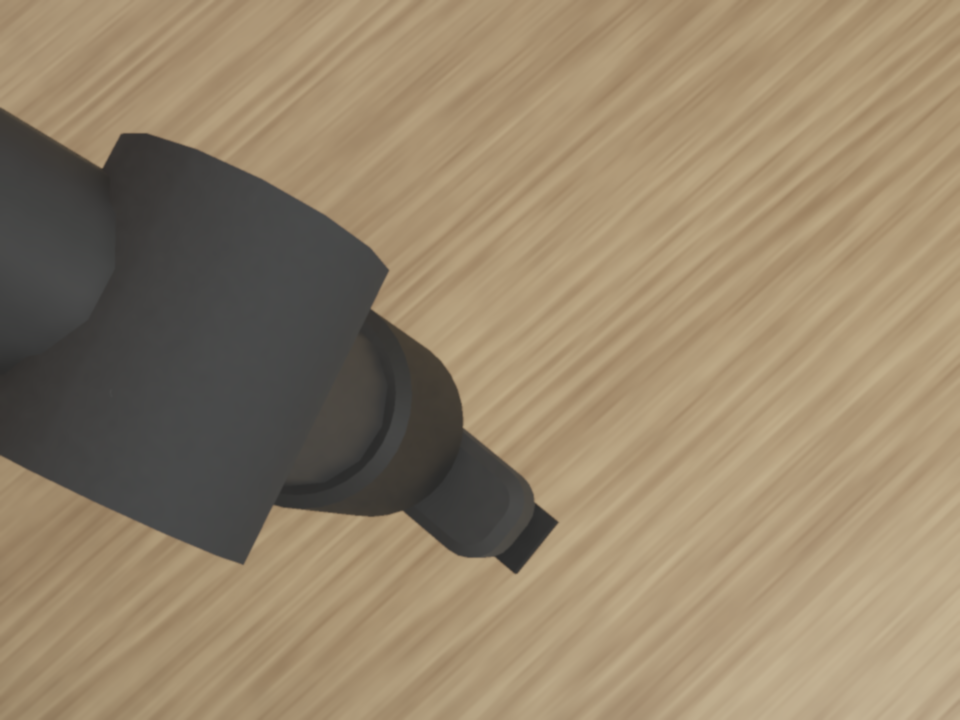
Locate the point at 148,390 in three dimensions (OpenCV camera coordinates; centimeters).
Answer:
(-5.2, 0.5, 22.2)

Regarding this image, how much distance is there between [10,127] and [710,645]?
0.442 metres

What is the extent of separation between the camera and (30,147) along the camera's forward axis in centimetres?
23.0

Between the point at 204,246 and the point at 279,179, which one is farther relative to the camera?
the point at 279,179

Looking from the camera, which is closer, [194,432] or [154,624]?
[194,432]

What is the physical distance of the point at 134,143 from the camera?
0.236 m

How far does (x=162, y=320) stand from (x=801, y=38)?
0.492 meters

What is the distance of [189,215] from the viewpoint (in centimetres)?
22.6

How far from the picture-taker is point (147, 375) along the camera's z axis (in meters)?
0.222

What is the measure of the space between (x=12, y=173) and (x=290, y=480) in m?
0.100

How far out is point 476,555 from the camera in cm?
37.9

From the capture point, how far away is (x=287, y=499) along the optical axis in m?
0.316

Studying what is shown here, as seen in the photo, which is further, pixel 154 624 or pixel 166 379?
pixel 154 624

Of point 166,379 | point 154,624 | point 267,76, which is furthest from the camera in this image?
point 267,76

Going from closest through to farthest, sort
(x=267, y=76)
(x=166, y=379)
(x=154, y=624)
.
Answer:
(x=166, y=379), (x=154, y=624), (x=267, y=76)

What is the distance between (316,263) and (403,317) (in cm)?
39.5

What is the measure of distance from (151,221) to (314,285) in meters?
0.028

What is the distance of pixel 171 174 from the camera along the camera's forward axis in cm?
22.9

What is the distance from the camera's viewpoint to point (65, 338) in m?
0.226

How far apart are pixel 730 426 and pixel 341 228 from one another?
1.347 ft

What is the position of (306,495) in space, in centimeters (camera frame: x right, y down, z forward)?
(-3.9, 3.0, 31.4)

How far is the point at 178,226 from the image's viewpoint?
226 millimetres

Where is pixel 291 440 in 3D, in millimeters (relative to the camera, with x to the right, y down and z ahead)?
(-32, 14, 241)
